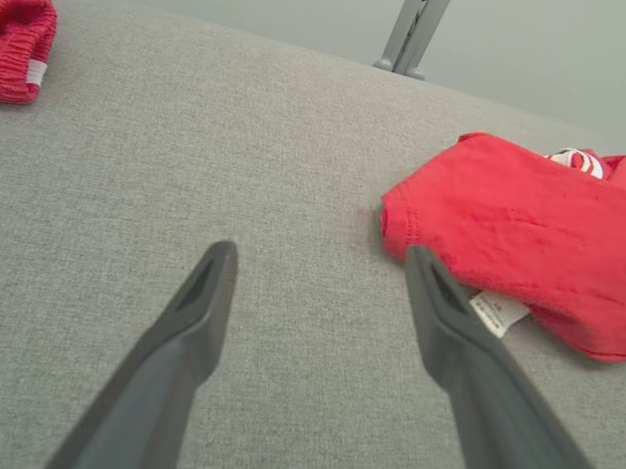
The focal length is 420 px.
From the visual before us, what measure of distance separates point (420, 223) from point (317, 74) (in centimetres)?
20.8

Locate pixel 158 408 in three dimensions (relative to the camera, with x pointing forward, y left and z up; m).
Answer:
(0.067, 0.025, -0.028)

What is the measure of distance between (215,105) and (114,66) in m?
0.08

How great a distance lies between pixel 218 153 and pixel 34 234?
113mm

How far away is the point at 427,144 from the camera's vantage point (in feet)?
1.15

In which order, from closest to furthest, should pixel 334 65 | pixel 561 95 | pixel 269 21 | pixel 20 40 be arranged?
pixel 20 40 → pixel 334 65 → pixel 269 21 → pixel 561 95

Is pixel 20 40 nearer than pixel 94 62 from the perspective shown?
Yes

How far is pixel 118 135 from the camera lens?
25.1 centimetres

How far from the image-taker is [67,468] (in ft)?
0.18

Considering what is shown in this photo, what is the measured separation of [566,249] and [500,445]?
21.3 cm

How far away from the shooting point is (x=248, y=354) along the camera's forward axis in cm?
19.0

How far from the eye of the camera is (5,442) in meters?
0.15

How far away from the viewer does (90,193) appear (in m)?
0.22

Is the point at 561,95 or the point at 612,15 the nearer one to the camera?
the point at 612,15

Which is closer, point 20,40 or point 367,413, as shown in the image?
point 367,413

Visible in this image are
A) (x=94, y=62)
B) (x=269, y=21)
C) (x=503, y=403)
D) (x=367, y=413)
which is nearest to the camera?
(x=503, y=403)

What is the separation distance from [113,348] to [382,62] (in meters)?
0.77

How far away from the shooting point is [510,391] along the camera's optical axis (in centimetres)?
6.9

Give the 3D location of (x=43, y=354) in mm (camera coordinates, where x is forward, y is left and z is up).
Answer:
(166, 108, -48)

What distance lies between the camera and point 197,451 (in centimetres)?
16.3

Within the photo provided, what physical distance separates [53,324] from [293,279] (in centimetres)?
11.0

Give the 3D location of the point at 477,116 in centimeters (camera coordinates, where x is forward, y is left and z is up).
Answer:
(43.4, -16.9, 12.1)

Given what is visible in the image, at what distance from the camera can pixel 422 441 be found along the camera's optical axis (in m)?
0.19
